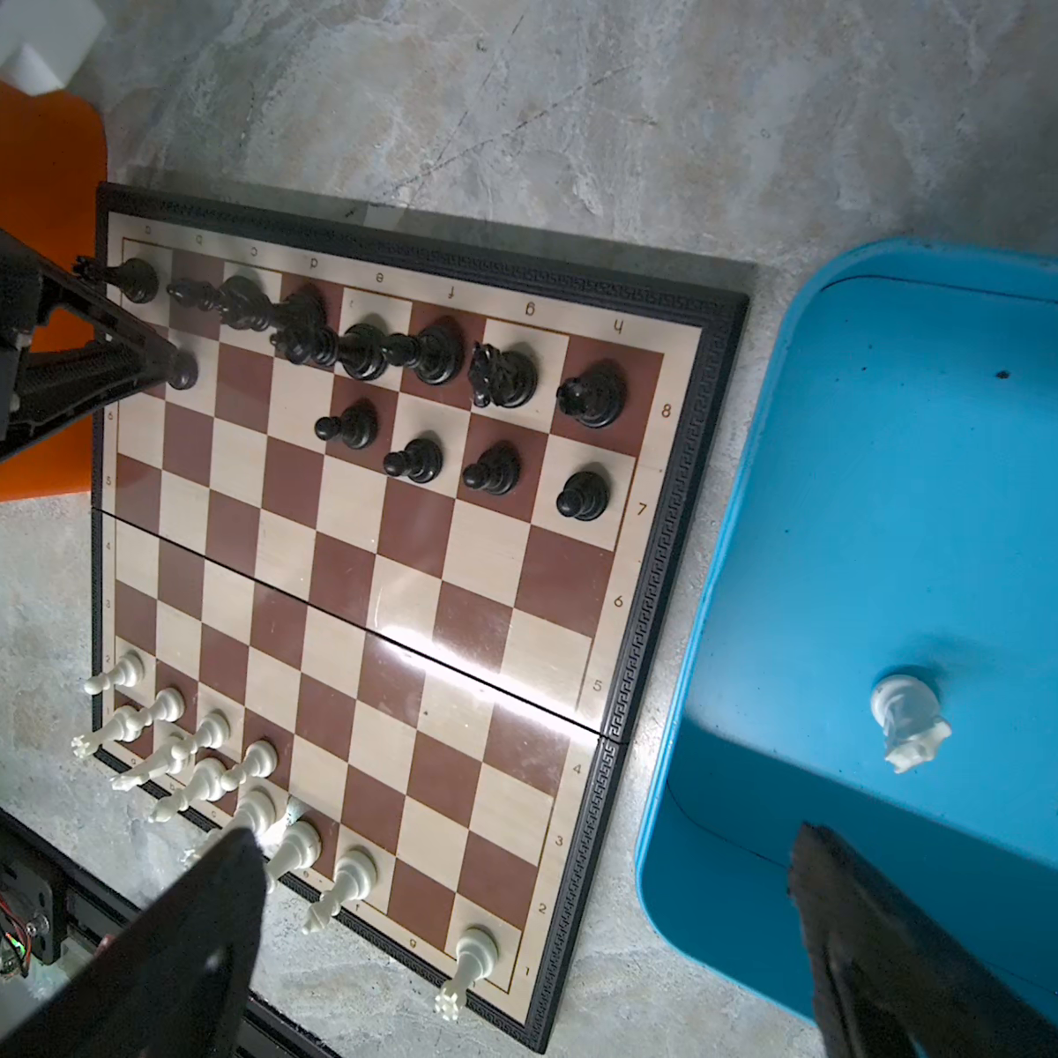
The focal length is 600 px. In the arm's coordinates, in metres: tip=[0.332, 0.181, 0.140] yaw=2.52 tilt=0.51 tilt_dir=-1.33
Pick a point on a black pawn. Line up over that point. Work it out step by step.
Black pawn: at (580, 501)
Going straight down, the gripper lands at: (653, 631)
Offset right in the picture ≈ -0.020 m
Offset up in the picture ≈ 0.042 m
Picture right, in the arm's axes = (cos(yaw), sin(yaw)) = (cos(2.52), sin(2.52)) = (-0.813, 0.582)
Picture up, in the arm's axes = (-sin(yaw), cos(yaw)) = (-0.582, -0.813)
Move = offset right × picture right + offset up × picture up = -0.020 × (-0.813, 0.582) + 0.042 × (-0.582, -0.813) = (-0.008, -0.046) m
Goal = tip + move = (0.332, 0.181) + (-0.008, -0.046) = (0.324, 0.135) m
Distance to move = √((-0.008)² + (-0.046)²) = 0.047 m
Lined up already (within 0.02 m)? 0.047 ≥ 0.02, so no
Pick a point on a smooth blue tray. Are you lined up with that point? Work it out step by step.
Smooth blue tray: at (1015, 416)
Going straight down, the gripper lands at: (653, 631)
Offset right in the picture ≈ 0.095 m
Offset up in the picture ≈ 0.066 m
Picture right, in the arm's axes = (cos(yaw), sin(yaw)) = (cos(2.52), sin(2.52)) = (-0.813, 0.582)
Picture up, in the arm's axes = (-sin(yaw), cos(yaw)) = (-0.582, -0.813)
Move = offset right × picture right + offset up × picture up = 0.095 × (-0.813, 0.582) + 0.066 × (-0.582, -0.813) = (-0.116, 0.002) m
Goal = tip + move = (0.332, 0.181) + (-0.116, 0.002) = (0.216, 0.183) m
Distance to move = √((-0.116)² + 0.002²) = 0.116 m
Lined up (within 0.02 m)? 0.116 ≥ 0.02, so no
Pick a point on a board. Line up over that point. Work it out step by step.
Board: at (409, 629)
Going straight down, the gripper lands at: (653, 631)
Offset right in the picture ≈ -0.097 m
Offset up in the picture ≈ -0.012 m
Picture right, in the arm's axes = (cos(yaw), sin(yaw)) = (cos(2.52), sin(2.52)) = (-0.813, 0.582)
Picture up, in the arm's axes = (-sin(yaw), cos(yaw)) = (-0.582, -0.813)
Move = offset right × picture right + offset up × picture up = -0.097 × (-0.813, 0.582) + (-0.012) × (-0.582, -0.813) = (0.086, -0.047) m
Goal = tip + move = (0.332, 0.181) + (0.086, -0.047) = (0.418, 0.134) m
Distance to move = √(0.086² + (-0.047)²) = 0.098 m
Lined up already (within 0.02 m)? 0.098 ≥ 0.02, so no
